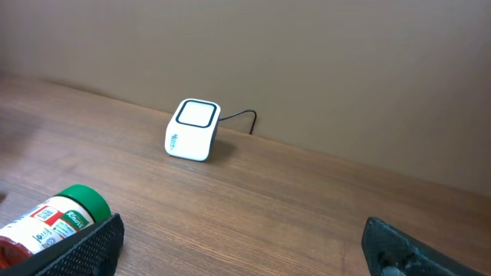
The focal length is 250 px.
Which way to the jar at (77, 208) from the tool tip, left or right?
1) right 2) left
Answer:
2) left
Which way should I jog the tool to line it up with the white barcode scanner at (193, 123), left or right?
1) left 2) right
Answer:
1) left
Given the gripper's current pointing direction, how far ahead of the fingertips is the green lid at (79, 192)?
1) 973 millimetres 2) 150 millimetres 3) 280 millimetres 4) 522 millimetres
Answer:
2) 150 millimetres
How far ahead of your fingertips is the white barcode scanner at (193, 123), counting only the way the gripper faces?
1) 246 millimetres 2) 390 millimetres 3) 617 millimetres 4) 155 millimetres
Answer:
2) 390 millimetres
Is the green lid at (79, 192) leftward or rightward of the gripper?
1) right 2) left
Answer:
2) left
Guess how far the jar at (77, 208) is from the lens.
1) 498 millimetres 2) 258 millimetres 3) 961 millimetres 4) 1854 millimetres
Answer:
2) 258 millimetres
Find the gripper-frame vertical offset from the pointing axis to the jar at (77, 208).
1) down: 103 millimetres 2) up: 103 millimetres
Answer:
1) down: 103 millimetres
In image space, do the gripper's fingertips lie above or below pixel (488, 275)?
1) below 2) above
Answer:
2) above
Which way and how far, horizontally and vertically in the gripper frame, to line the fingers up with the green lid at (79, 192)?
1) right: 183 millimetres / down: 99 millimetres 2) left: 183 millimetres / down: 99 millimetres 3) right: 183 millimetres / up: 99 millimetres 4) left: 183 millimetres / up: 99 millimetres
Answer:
2) left: 183 millimetres / down: 99 millimetres
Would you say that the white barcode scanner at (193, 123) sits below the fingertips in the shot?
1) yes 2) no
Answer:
2) no
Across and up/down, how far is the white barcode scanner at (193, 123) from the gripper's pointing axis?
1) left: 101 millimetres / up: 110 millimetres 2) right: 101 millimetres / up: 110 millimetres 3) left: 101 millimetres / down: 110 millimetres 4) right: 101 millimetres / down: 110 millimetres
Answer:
3) left: 101 millimetres / down: 110 millimetres
